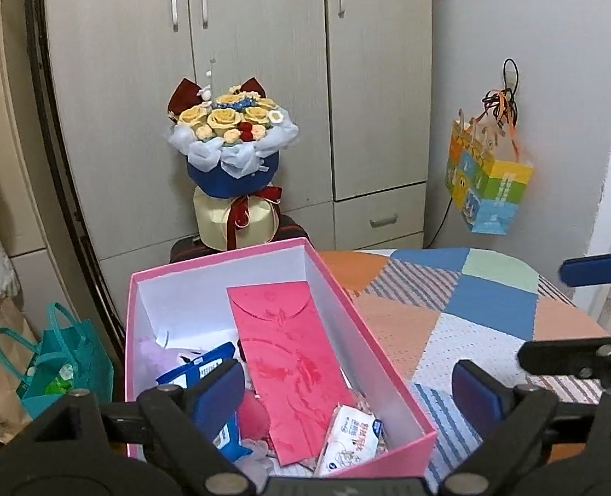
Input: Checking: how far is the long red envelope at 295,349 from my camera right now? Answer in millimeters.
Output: Depth: 380 mm.
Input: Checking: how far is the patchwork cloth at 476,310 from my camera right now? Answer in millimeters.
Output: Depth: 511 mm.
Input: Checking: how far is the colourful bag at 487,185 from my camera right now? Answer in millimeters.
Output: Depth: 863 mm.
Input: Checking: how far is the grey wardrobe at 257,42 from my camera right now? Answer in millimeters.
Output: Depth: 942 mm.
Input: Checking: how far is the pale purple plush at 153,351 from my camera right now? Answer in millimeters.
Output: Depth: 374 mm.
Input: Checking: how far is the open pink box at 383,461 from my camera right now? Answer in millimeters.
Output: Depth: 231 mm.
